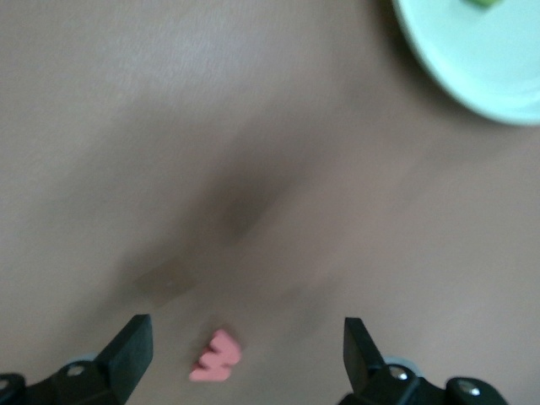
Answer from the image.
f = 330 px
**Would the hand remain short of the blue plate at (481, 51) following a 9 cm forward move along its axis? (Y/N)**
N

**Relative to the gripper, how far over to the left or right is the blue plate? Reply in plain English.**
In the left-right direction, the blue plate is displaced from the claw by 13.3 cm to the right.

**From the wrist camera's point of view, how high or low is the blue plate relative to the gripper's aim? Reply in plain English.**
From the hand camera's perspective, the blue plate is offset from the gripper centerline by 14.5 cm up.

